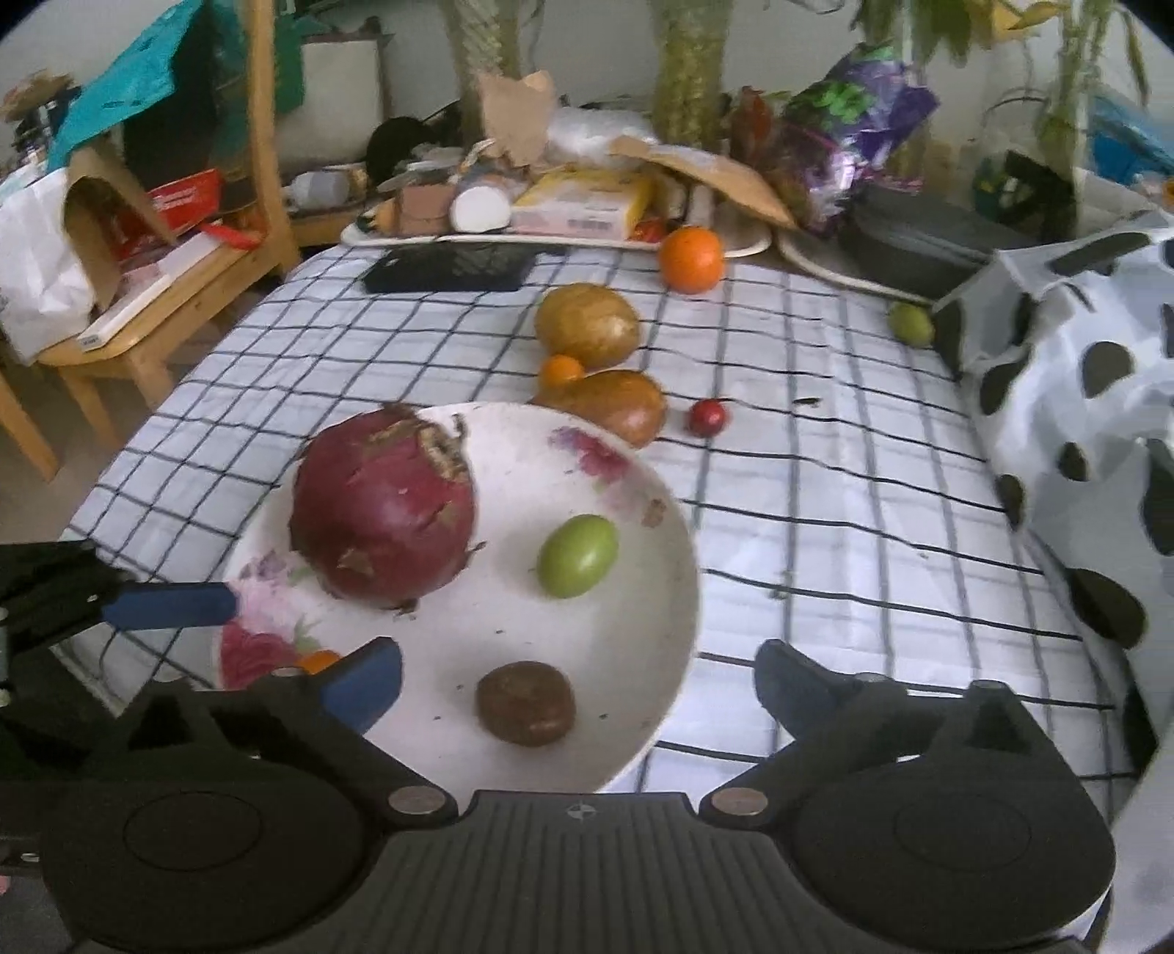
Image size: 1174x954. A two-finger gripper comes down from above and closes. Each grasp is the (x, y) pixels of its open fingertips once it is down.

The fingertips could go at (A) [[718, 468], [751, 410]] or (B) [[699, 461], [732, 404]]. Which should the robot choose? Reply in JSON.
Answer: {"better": "B", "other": "slips"}

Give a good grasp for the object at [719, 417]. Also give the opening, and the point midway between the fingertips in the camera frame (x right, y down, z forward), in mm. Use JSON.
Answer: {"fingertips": [[678, 413], [740, 433]], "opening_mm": 35, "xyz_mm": [69, -47, 287]}

